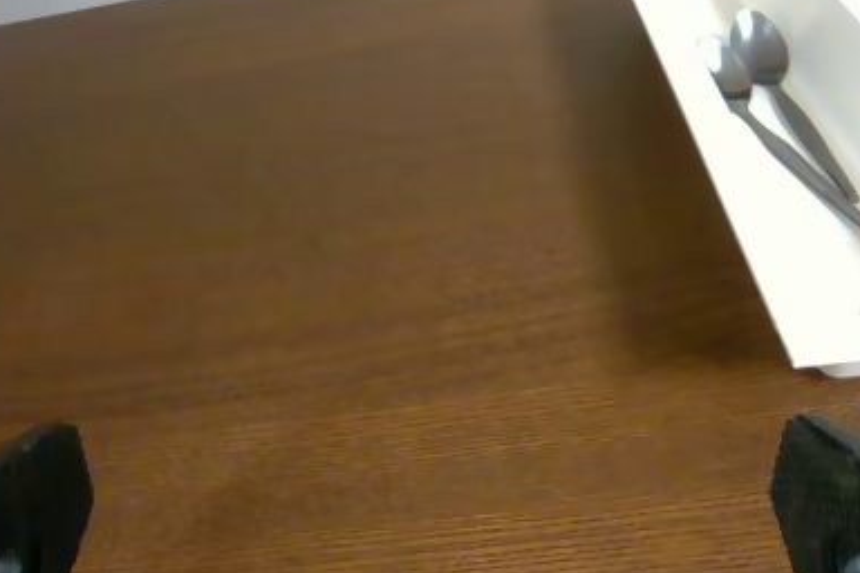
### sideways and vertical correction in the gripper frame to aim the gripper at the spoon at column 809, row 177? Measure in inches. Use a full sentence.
The alignment correction needed for the spoon at column 809, row 177 in the gripper's frame is 6.5in to the right and 2.4in down.

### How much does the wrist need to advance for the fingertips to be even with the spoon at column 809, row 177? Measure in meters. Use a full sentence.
The axial distance from the jaws to the spoon at column 809, row 177 is 0.222m.

